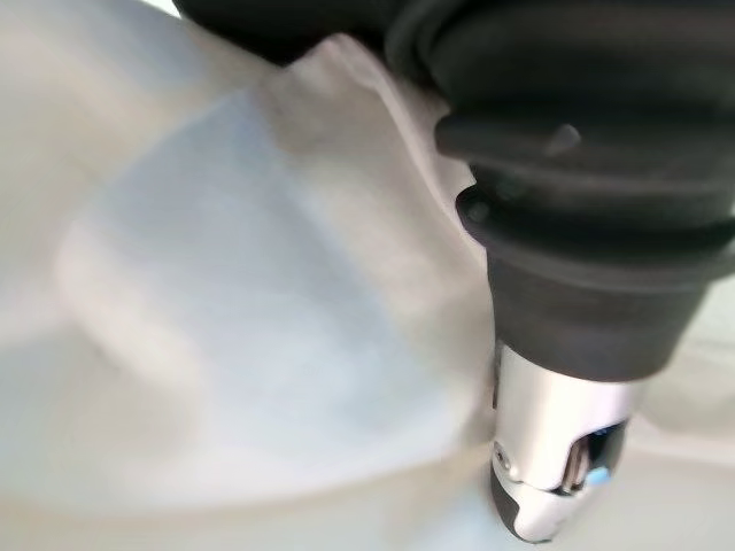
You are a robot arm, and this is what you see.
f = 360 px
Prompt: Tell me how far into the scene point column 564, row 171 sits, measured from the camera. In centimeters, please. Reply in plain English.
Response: In camera coordinates, point column 564, row 171 has a depth of 12.4 cm.

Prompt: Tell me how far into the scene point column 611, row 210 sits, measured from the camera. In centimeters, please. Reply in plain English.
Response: In camera coordinates, point column 611, row 210 has a depth of 12.7 cm.

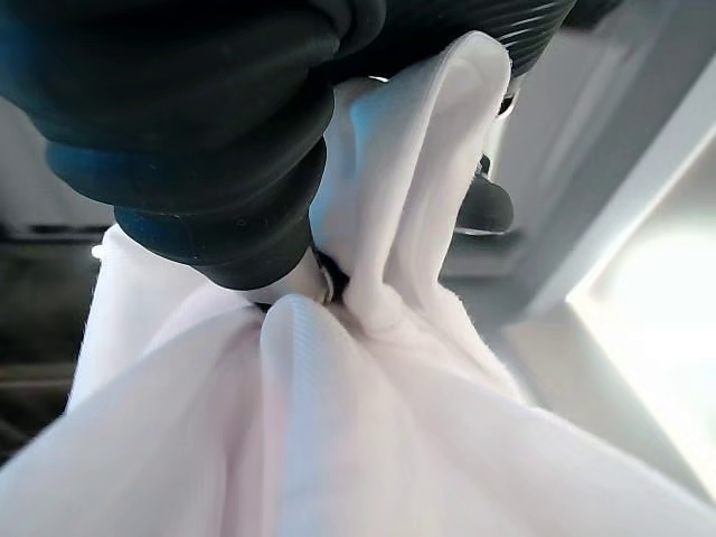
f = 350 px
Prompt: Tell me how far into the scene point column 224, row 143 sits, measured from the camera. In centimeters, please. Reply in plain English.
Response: In camera coordinates, point column 224, row 143 has a depth of 5.2 cm.

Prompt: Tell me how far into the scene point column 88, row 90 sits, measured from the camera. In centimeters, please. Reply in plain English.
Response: In camera coordinates, point column 88, row 90 has a depth of 4.3 cm.

